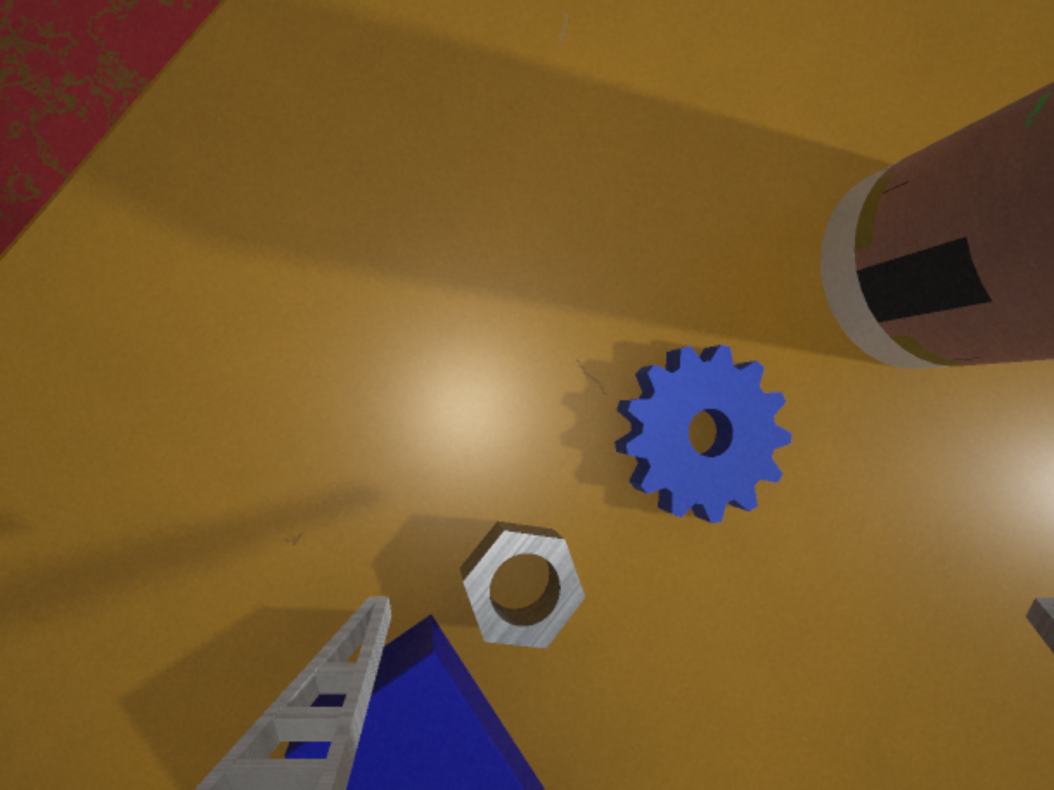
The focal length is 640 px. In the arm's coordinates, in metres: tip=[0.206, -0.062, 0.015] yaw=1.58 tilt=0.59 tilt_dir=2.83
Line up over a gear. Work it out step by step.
Gear: at (731, 444)
Going straight down, the gripper lands at: (607, 535)
Error right in the image ≈ 0.031 m
Error up in the image ≈ 0.024 m
Image right, in the arm's axes = (cos(yaw), sin(yaw)) = (cos(1.58), sin(1.58)) = (-0.009, 1.000)
Image up, in the arm's axes = (-sin(yaw), cos(yaw)) = (-1.000, -0.009)
Move = error right × image right + error up × image up = 0.031 × (-0.009, 1.000) + 0.024 × (-1.000, -0.009) = (-0.024, 0.031) m
New position = tip + move = (0.206, -0.062) + (-0.024, 0.031) = (0.182, -0.031) m
Length of the move = √((-0.024)² + 0.031²) = 0.039 m
Already lined up (within 0.02 m)? 0.039 ≥ 0.02, so no
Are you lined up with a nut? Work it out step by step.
Nut: at (537, 614)
Going straight down, the gripper lands at: (607, 535)
Error right in the image ≈ -0.020 m
Error up in the image ≈ -0.017 m
Image right, in the arm's axes = (cos(yaw), sin(yaw)) = (cos(1.58), sin(1.58)) = (-0.009, 1.000)
Image up, in the arm's axes = (-sin(yaw), cos(yaw)) = (-1.000, -0.009)
Move = error right × image right + error up × image up = -0.020 × (-0.009, 1.000) + (-0.017) × (-1.000, -0.009) = (0.017, -0.020) m
New position = tip + move = (0.206, -0.062) + (0.017, -0.020) = (0.223, -0.082) m
Length of the move = √(0.017² + (-0.020)²) = 0.026 m
Lined up (within 0.02 m)? 0.026 ≥ 0.02, so no
